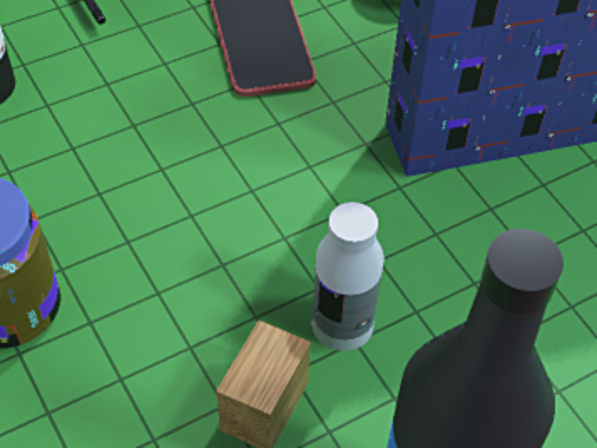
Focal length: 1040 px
* **the phone at (260, 32) depth from viewpoint (centimetres):** 90.1
* **depth reading for the point at (243, 77) (centimetres):** 86.8
* **depth to the point at (574, 79) (centimetres):** 77.5
* **measured depth of the point at (412, 273) (centimetres):** 76.3
* **nearer to lens (the point at (547, 104) / the bottle at (346, 278)):** bottle at (346, 278)
* **Distance (the bottle at (346, 278), the phone at (260, 32)) (centimetres):** 32.4
